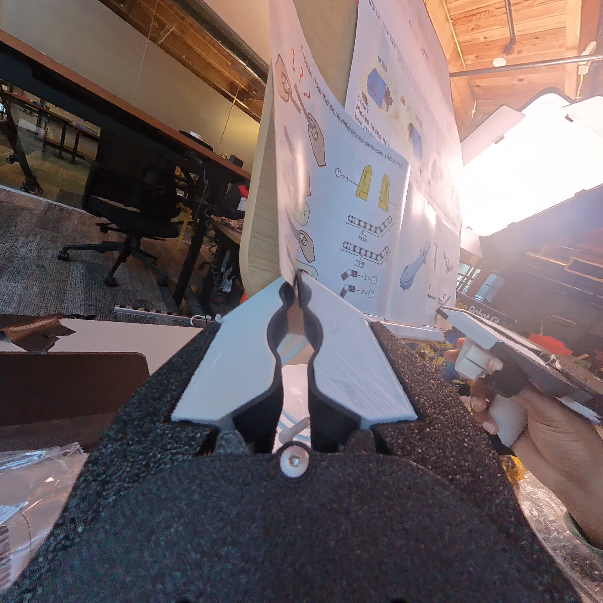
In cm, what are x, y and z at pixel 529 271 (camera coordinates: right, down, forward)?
(445.9, -58.8, 495.7)

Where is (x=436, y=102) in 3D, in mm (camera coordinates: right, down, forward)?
(155, -229, 292)

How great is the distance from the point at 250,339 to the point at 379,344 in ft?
0.146

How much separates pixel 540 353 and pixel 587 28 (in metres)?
3.523

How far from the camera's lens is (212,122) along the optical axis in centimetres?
306.1

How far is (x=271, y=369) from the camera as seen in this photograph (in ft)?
0.255

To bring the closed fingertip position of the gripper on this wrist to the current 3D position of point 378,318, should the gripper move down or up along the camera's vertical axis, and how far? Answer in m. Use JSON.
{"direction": "down", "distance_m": 0.028}

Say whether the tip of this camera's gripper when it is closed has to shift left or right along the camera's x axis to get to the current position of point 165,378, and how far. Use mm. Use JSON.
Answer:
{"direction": "left", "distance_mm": 40}

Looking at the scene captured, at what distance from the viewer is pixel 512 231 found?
603mm

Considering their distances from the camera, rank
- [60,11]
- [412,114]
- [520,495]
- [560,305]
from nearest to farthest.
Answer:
[412,114], [520,495], [60,11], [560,305]

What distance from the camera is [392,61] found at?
8.39 inches

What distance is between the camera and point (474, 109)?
11.851 ft

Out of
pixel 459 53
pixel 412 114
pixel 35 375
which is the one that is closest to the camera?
pixel 35 375

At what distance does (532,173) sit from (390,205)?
0.482 m

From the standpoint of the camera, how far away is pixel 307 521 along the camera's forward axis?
4.4 centimetres

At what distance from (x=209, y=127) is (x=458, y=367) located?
148.22 inches

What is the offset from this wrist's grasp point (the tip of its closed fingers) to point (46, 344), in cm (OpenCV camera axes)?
(-24.8, 5.7, 9.4)

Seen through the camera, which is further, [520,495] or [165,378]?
[520,495]

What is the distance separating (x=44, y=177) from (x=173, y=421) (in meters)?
4.407

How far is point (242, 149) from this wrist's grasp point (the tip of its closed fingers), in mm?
3908

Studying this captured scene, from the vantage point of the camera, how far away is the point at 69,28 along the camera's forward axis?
2177mm

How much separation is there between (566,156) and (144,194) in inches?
84.68

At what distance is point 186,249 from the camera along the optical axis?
306.1 centimetres

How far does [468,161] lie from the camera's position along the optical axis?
48.7cm

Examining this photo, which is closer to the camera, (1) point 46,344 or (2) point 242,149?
(1) point 46,344

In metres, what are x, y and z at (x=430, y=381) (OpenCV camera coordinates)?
(0.038, 0.023, 0.074)

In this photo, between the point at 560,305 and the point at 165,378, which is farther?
the point at 560,305
